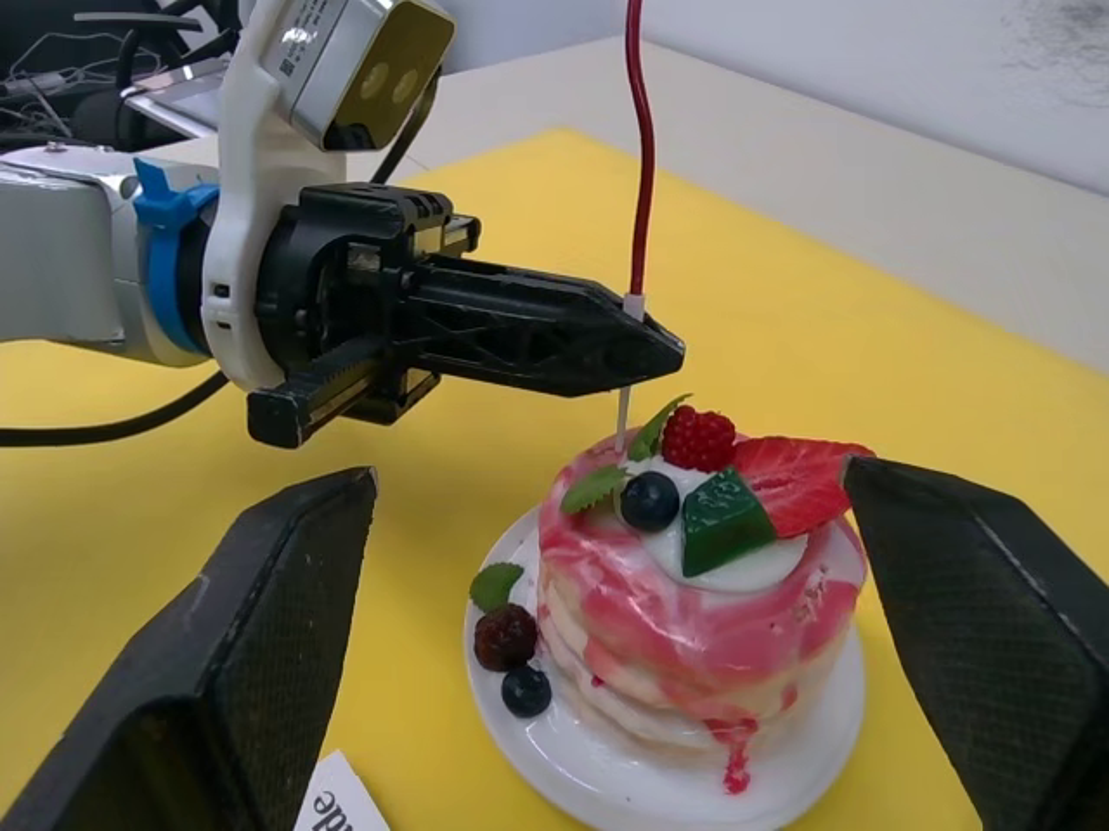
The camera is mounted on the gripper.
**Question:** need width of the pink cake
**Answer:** Approx. 78 mm.

